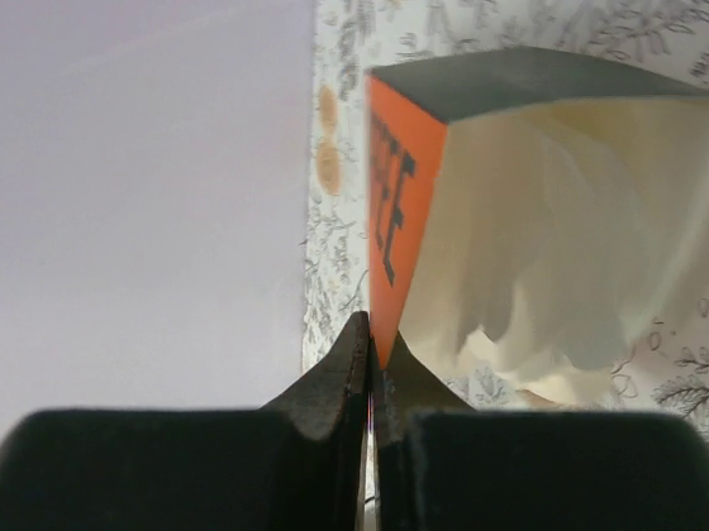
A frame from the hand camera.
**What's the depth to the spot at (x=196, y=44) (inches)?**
~11.5 in.

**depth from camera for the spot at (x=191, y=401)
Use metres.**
~0.478 m.

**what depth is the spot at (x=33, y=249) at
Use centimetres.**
~31.9 cm.

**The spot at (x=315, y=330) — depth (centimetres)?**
~45.6 cm.

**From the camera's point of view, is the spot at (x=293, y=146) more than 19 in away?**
No.

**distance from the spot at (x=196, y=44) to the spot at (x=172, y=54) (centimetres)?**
~1.5 cm.

